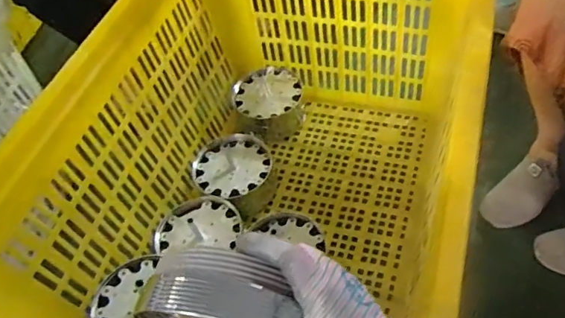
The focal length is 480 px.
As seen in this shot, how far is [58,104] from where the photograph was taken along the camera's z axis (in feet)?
2.41

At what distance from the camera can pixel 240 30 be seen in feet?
3.65

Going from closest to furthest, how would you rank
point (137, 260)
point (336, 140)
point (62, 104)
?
point (62, 104), point (137, 260), point (336, 140)

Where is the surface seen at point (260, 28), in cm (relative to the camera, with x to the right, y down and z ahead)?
(-4.4, -28.9, 111.4)

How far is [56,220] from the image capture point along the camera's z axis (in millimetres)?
751

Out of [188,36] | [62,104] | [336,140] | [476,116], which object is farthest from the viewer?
[336,140]

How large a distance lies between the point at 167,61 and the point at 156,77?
0.04 m

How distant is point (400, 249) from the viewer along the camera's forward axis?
0.92m

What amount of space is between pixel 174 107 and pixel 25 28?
2.460 feet

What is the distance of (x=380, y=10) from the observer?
973mm

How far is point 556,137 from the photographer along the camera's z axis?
85.4cm

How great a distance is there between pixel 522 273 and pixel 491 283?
0.06 meters

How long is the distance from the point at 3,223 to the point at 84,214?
0.437 ft

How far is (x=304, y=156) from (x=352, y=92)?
8.00 inches

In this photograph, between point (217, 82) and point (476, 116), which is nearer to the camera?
point (476, 116)

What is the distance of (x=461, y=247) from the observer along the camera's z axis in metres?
0.47

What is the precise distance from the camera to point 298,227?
35.29 inches

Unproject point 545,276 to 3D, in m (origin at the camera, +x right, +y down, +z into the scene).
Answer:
(0.478, 0.214, 0.816)

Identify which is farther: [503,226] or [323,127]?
[323,127]

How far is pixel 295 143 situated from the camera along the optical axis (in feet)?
3.53

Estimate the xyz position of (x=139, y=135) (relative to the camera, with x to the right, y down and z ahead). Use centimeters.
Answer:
(-24.7, -3.9, 89.3)

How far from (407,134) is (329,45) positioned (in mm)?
266
